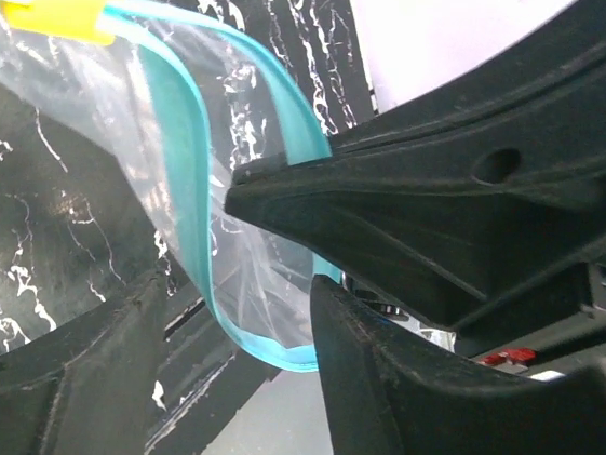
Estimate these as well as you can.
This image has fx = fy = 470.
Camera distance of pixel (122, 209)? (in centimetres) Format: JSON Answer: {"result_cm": 34.2}
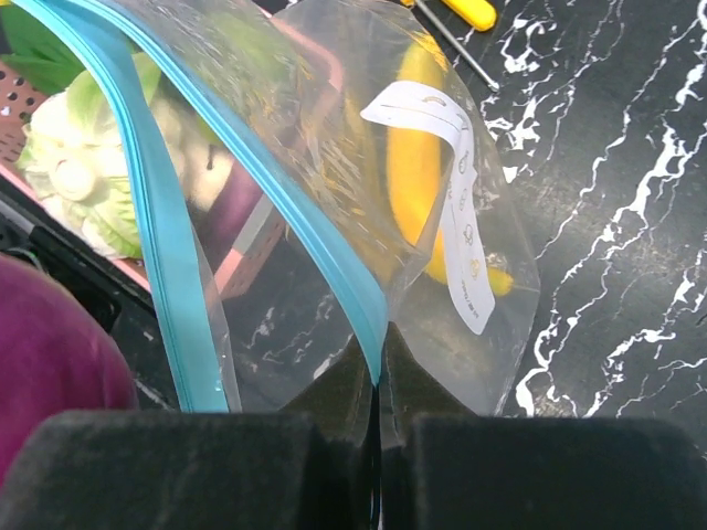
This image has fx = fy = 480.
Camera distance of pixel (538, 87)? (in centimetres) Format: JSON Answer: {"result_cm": 34.9}
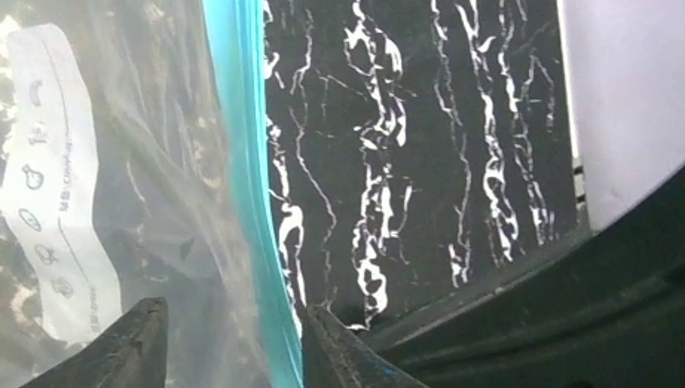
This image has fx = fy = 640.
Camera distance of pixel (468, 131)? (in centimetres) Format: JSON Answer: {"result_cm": 55.4}
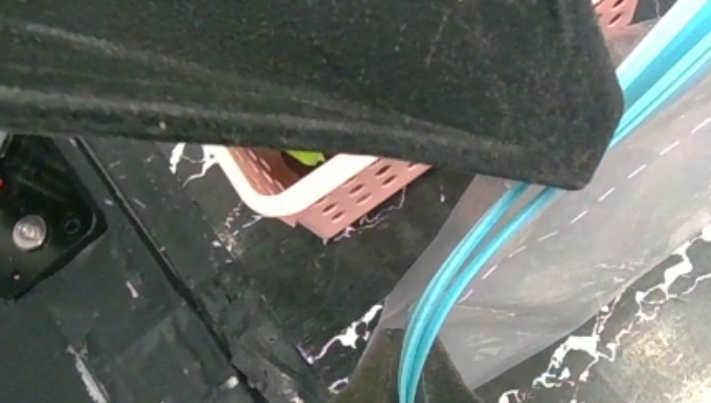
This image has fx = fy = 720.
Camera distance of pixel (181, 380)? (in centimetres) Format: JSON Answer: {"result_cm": 36.6}
